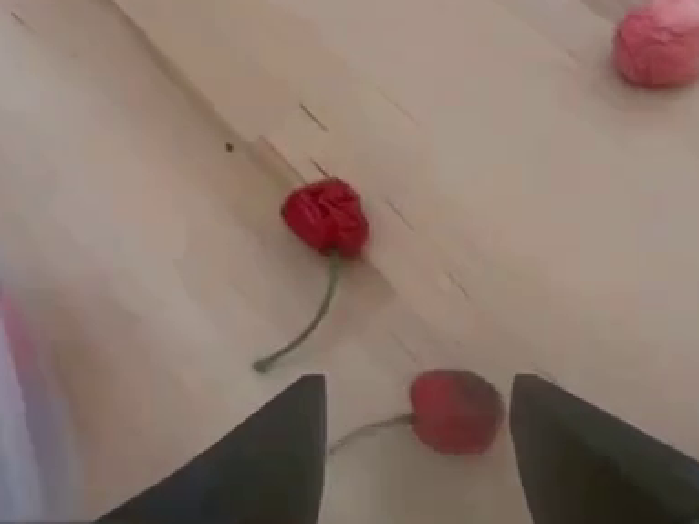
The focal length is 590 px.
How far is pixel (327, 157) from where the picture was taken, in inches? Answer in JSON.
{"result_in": 7.6}
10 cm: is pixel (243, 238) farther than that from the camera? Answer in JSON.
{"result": true}
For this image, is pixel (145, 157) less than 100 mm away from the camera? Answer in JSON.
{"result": false}
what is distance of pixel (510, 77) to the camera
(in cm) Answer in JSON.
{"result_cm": 19.1}
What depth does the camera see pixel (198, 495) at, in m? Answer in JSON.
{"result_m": 0.061}
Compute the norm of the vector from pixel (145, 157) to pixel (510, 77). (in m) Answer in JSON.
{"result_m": 0.124}
